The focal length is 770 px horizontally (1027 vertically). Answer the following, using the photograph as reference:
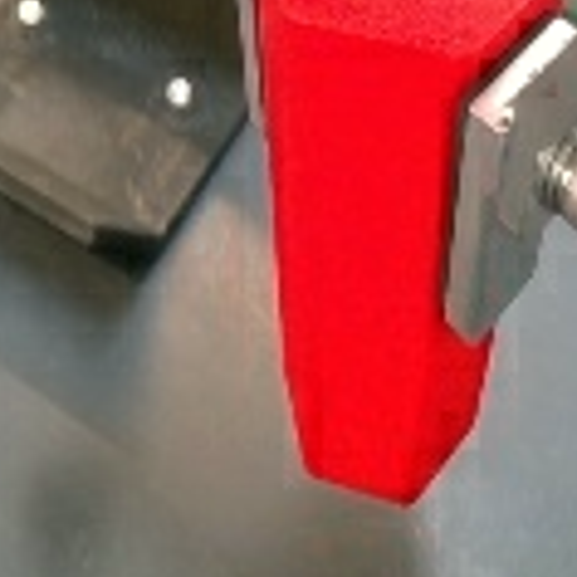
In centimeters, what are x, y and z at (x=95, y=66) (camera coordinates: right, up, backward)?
(-7.8, 6.8, -32.0)

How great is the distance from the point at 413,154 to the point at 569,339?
0.16m

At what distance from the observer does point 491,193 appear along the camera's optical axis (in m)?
0.11

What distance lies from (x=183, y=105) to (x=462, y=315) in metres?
0.20

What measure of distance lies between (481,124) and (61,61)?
0.25 meters

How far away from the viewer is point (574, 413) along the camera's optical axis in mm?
245

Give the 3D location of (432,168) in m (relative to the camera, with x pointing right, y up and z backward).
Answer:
(0.023, 0.014, -0.121)

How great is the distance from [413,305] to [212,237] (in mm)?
153

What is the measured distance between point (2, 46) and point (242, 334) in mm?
147

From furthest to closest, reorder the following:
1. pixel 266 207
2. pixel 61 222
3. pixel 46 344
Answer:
1. pixel 266 207
2. pixel 46 344
3. pixel 61 222

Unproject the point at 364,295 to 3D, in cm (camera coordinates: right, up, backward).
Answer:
(1.4, -0.1, -14.3)

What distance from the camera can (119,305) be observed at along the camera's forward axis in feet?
0.89

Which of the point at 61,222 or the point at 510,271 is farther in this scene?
the point at 61,222

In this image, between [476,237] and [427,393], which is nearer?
[476,237]

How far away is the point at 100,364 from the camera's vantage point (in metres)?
0.26

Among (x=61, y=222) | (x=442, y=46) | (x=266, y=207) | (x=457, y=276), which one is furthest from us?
(x=266, y=207)

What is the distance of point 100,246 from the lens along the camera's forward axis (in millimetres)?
284

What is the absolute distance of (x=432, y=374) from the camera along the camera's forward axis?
15.1 cm

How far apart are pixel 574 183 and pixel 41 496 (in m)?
0.19

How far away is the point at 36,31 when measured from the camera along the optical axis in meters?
0.33

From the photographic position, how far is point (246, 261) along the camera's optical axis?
279 millimetres

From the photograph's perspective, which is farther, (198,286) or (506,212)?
(198,286)

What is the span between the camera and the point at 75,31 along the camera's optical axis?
32.9cm
